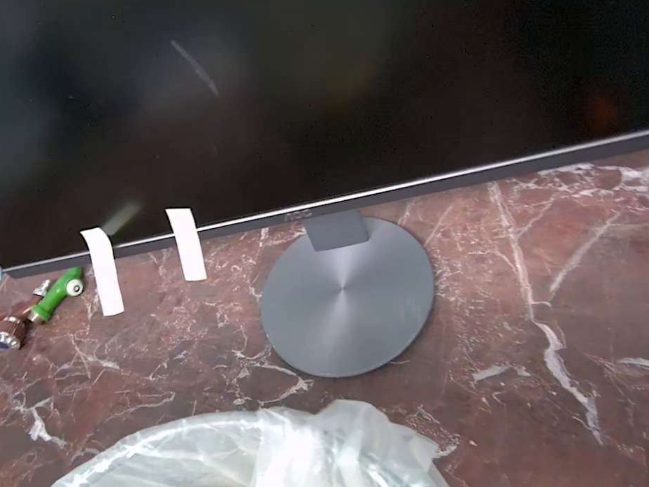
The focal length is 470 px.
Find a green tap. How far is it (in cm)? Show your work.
Position in the image: (68, 285)
Opposite edges: (32, 320), (82, 273)
Apparent span = sqrt((82 - 32)^2 + (320 - 273)^2) = 69 px
Physical span ≈ 9.4 cm
Distance from the camera = focal length * physical span / apparent span = 470 * 9.4 / 69 = 64.0 cm
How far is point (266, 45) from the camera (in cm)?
26.5
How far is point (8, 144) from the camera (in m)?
0.332
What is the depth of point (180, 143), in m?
0.327
